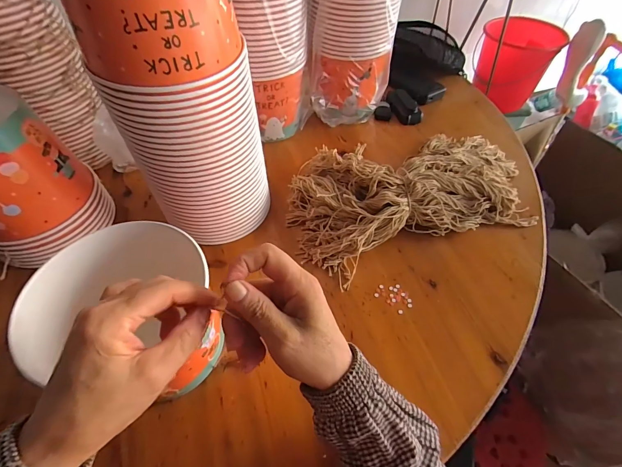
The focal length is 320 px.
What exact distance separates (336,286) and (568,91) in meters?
1.446

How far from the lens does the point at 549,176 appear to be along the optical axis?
47.59 inches

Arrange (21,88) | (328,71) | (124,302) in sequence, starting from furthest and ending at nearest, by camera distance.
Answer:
(328,71) → (21,88) → (124,302)

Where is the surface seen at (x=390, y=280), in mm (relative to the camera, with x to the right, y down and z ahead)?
(113, 66, 452)

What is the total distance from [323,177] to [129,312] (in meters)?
0.361

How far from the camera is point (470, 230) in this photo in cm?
49.7

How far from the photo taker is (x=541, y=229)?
0.501 meters

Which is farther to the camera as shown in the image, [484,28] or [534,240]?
[484,28]

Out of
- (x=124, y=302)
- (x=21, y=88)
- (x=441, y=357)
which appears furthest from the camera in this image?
(x=21, y=88)

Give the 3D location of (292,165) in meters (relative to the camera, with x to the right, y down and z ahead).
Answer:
(-0.035, -0.131, 0.632)

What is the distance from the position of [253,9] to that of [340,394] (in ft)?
1.588

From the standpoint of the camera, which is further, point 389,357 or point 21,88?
point 21,88

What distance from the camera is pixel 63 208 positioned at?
44.3 cm

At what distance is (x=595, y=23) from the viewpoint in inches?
44.26

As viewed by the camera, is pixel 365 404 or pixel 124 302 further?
pixel 365 404

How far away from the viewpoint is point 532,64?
1.246m

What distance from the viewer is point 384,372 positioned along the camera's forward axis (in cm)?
38.2

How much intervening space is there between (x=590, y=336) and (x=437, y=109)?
0.535 metres

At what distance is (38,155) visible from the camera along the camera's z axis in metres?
0.405

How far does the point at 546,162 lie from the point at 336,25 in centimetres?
111.0

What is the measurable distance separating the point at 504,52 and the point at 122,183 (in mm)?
1503

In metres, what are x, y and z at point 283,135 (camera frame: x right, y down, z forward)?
(-0.053, -0.194, 0.650)

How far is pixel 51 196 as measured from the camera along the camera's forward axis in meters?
0.426
